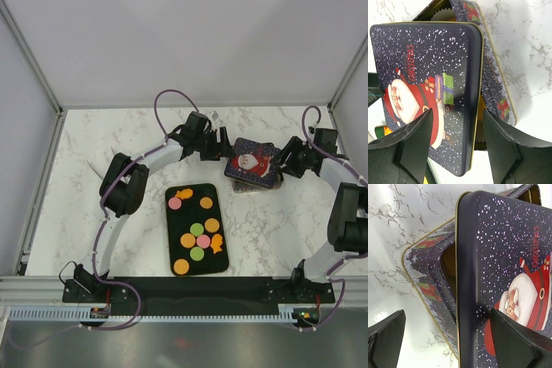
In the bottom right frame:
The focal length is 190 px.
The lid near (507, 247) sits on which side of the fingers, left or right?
right

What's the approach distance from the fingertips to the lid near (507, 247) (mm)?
43

